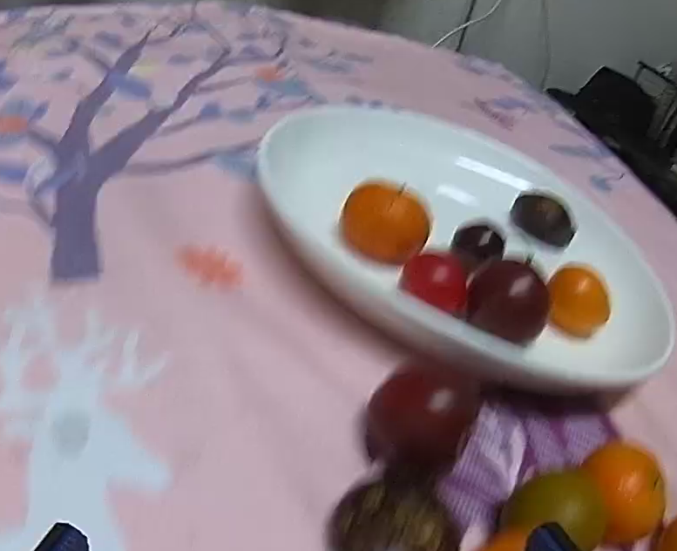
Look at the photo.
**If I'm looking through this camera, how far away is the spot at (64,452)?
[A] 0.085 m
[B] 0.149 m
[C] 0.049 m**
B

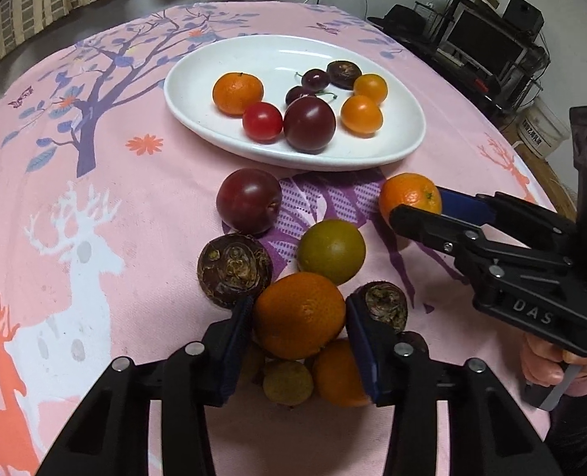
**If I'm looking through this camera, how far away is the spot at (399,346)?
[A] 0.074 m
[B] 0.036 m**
A

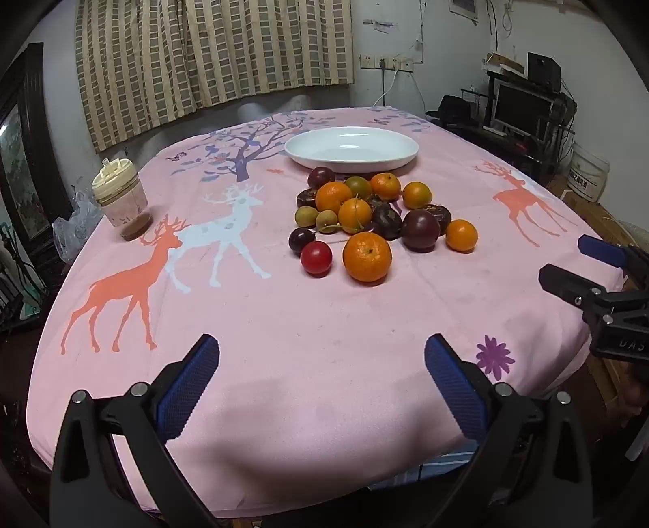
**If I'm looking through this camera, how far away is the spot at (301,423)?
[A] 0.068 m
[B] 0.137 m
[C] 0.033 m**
B

